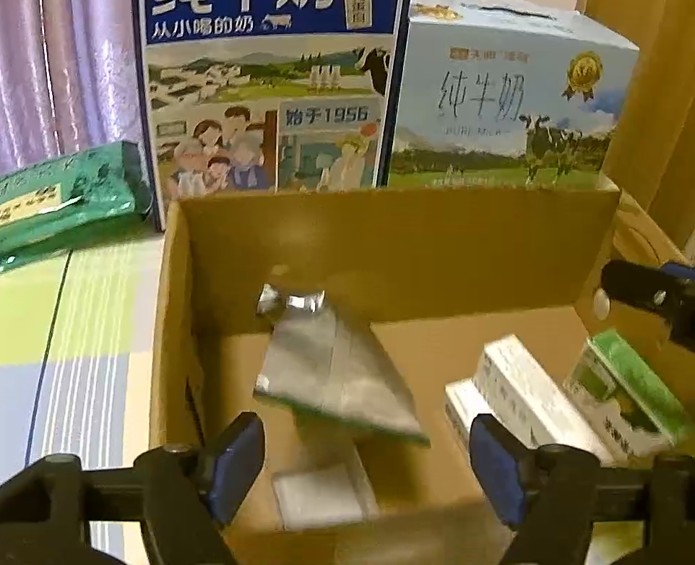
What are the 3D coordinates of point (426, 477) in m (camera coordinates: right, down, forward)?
(0.051, 0.127, 0.333)

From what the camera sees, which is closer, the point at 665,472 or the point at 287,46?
the point at 665,472

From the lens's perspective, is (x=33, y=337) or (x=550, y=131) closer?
(x=33, y=337)

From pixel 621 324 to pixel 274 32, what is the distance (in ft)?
1.200

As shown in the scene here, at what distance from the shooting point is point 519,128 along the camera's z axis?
20.44 inches

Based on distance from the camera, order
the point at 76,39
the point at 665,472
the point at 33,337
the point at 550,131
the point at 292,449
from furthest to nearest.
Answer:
the point at 76,39 → the point at 550,131 → the point at 33,337 → the point at 292,449 → the point at 665,472

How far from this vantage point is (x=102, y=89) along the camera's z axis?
1230mm

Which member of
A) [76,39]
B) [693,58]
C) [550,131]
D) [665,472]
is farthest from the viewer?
[76,39]

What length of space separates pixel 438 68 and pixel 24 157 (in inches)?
50.23

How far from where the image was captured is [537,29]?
454mm

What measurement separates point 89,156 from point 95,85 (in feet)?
2.985

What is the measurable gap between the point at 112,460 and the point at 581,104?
544 mm

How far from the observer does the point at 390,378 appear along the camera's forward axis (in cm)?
27.1

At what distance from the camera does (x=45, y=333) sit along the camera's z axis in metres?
0.392

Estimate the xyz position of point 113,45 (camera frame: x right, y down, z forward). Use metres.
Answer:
(-0.587, -0.590, 1.167)

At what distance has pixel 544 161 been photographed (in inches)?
21.93

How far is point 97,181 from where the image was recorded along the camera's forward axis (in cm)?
46.3

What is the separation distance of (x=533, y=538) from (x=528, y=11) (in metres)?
0.578

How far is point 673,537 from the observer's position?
5.9 centimetres

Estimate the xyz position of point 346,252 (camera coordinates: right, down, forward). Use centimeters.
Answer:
(-0.1, -2.1, 37.1)

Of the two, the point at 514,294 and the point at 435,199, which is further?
the point at 514,294

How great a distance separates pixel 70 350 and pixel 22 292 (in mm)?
95

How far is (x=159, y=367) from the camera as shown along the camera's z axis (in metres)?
0.226
